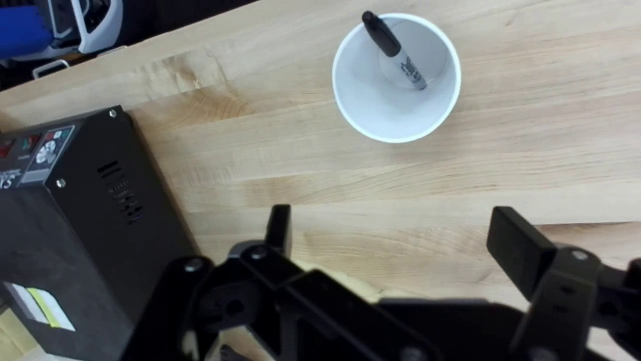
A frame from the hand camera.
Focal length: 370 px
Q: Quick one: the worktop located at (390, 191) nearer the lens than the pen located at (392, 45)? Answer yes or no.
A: no
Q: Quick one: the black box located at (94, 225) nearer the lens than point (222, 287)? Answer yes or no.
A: no
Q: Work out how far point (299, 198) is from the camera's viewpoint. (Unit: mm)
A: 467 mm
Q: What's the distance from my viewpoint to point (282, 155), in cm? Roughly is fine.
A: 44 cm
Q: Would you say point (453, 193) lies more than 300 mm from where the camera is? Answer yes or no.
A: yes
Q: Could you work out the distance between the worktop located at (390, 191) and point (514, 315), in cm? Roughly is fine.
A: 33 cm
